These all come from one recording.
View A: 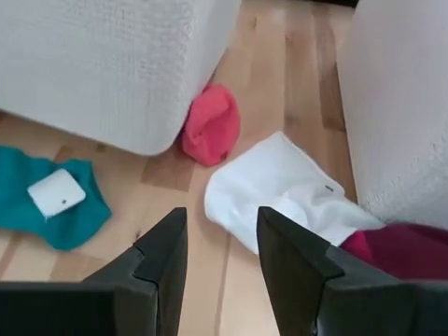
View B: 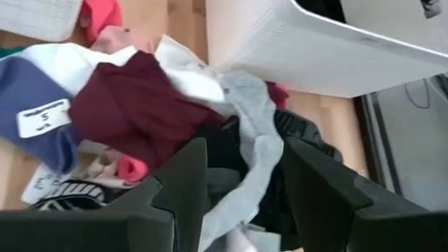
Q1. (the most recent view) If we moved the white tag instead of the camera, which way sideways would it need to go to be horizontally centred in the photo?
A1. right

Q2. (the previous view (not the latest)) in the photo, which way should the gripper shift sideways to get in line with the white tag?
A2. left

